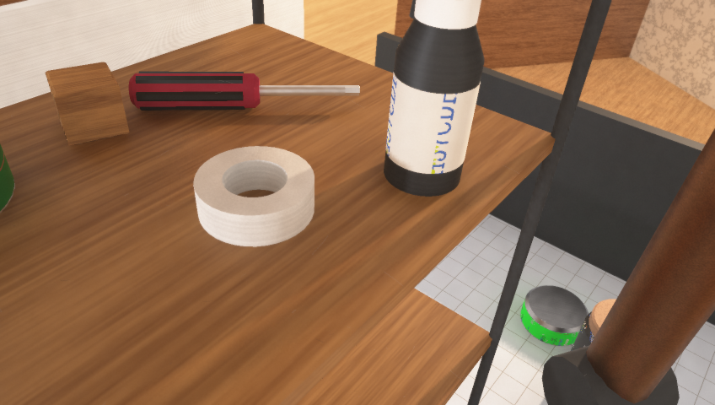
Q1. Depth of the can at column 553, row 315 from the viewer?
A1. I'd estimate 29.3 inches.

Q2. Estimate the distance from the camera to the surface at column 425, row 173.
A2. The camera is 11.6 inches from the surface at column 425, row 173.

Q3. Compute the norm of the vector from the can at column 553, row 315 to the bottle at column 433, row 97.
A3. About 22.2 inches.

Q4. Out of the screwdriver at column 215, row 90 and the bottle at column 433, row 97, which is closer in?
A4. The nearer one is the bottle.

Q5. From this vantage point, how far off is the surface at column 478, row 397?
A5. Maybe 21.1 inches.

